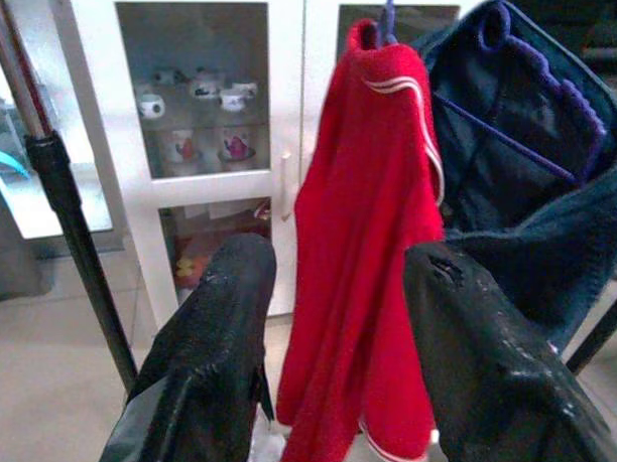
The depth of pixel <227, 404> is 0.060m.
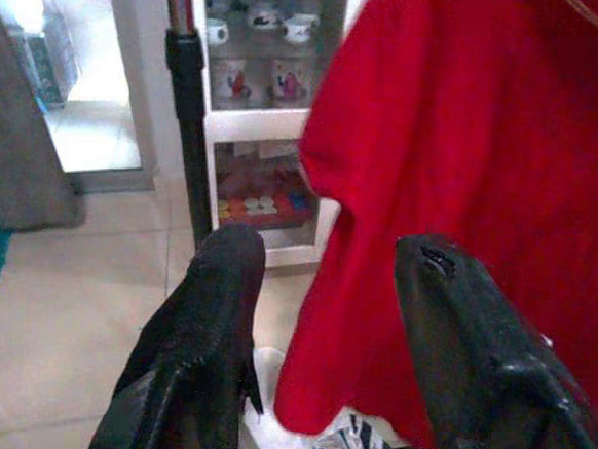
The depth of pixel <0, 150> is 0.860m.
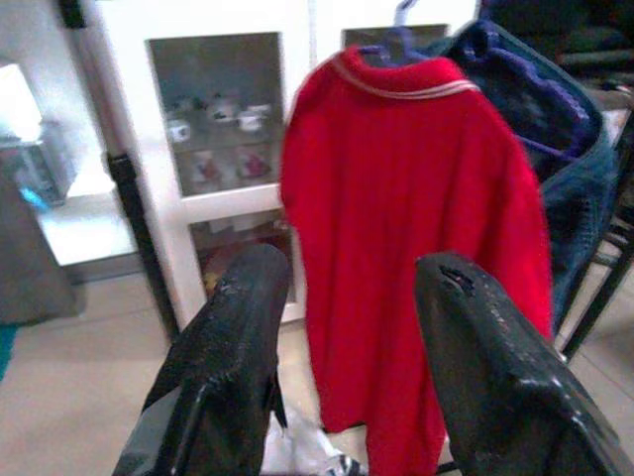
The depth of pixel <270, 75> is 0.766m.
